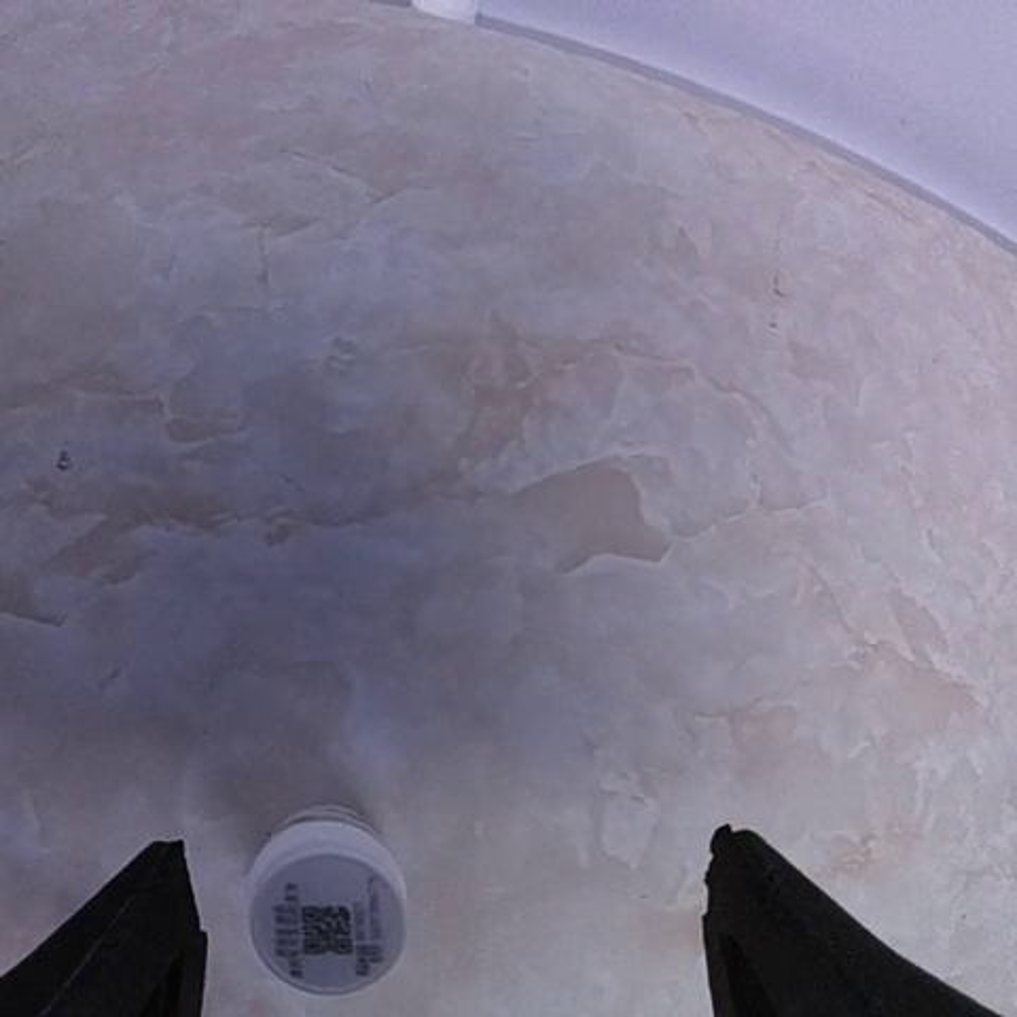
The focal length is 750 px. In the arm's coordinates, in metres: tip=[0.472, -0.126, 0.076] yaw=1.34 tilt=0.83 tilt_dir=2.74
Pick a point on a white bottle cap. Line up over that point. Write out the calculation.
White bottle cap: at (325, 878)
Spot straight below the gripper: (398, 843)
Offset right in the picture ≈ -0.017 m
Offset up in the picture ≈ -0.002 m
Picture right, in the arm's axes = (cos(yaw), sin(yaw)) = (cos(1.34), sin(1.34)) = (0.229, 0.973)
Picture up, in the arm's axes = (-sin(yaw), cos(yaw)) = (-0.973, 0.229)
Move = offset right × picture right + offset up × picture up = -0.017 × (0.229, 0.973) + (-0.002) × (-0.973, 0.229) = (-0.002, -0.017) m
New position = tip + move = (0.472, -0.126) + (-0.002, -0.017) = (0.470, -0.143) m
Distance to move = √((-0.002)² + (-0.017)²) = 0.017 m
Already lined up (within 0.02 m)? 0.017 < 0.02, so yes
